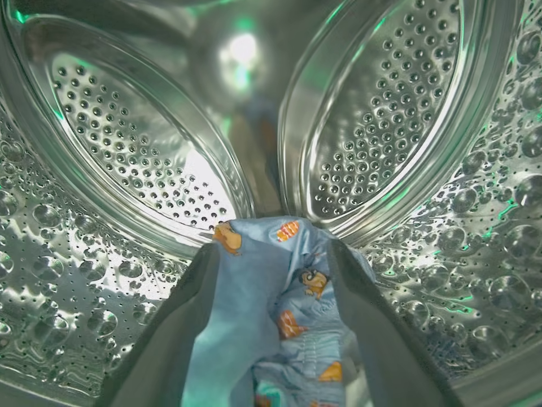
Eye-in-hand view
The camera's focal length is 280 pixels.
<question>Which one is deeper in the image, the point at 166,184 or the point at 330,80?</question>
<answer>point at 166,184</answer>
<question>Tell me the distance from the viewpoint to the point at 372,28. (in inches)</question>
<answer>11.1</answer>
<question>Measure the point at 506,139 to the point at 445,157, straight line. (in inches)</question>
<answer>2.9</answer>
